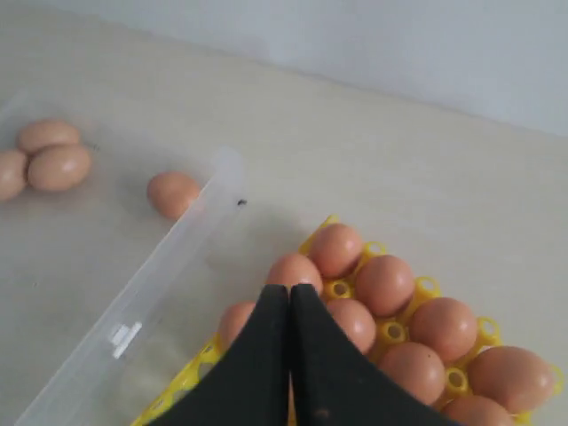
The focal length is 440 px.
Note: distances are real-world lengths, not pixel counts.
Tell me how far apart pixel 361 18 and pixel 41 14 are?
453 mm

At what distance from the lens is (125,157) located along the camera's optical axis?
0.466m

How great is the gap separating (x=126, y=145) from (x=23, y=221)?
12.3 centimetres

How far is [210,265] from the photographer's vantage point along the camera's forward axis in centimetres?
39.8

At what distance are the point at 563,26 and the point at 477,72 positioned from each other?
0.273 feet

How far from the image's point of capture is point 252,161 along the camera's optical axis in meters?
0.463

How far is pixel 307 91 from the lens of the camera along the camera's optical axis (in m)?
0.520

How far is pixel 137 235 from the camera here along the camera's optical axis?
41.4 cm

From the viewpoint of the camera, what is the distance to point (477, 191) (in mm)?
438

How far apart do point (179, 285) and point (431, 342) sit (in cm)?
21.2

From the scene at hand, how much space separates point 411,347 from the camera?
0.936 feet

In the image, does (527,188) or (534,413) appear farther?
(527,188)

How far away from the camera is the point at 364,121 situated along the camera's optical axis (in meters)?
0.493

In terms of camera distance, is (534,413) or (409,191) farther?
(409,191)

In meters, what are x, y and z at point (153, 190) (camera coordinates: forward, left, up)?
(0.392, 0.116, 0.005)

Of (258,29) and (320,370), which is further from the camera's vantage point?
(258,29)

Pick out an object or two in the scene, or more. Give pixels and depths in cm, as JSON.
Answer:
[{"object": "tray eggs", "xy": [383, 282], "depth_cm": 30.9}]

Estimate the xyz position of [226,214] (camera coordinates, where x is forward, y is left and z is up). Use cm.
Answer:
(42.6, 5.4, -1.7)
